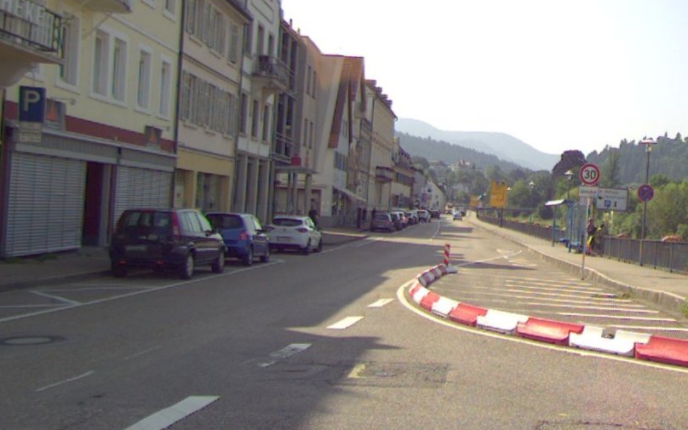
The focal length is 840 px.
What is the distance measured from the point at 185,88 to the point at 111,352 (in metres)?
24.3

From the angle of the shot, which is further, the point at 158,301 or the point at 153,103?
the point at 153,103

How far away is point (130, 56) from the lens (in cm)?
2675

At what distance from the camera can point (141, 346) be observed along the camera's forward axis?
375 inches

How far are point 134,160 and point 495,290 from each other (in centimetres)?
1393

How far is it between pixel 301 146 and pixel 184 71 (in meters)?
23.1

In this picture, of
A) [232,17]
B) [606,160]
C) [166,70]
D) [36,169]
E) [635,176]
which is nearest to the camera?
[36,169]

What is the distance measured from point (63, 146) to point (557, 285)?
41.3 feet

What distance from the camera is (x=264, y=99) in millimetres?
44263

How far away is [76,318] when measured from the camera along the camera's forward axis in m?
12.1

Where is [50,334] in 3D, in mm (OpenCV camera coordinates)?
(-3255, 1312, 10438)

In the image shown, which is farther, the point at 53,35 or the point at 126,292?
the point at 53,35

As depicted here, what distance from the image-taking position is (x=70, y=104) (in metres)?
23.2

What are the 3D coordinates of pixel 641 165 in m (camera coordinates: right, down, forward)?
(10.35, -1.65, 28.02)

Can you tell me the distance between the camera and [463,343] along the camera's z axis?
384 inches

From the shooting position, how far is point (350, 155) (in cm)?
7962

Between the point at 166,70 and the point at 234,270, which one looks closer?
the point at 234,270

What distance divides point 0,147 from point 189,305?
8308 millimetres

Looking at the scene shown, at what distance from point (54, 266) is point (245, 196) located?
2323 cm

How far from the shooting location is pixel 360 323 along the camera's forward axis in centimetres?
1128

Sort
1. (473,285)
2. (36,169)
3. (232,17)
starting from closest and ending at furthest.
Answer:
(473,285) < (36,169) < (232,17)

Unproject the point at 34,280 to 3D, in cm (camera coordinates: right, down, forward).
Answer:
(-563, 118, 1715)

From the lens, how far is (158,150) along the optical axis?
1135 inches
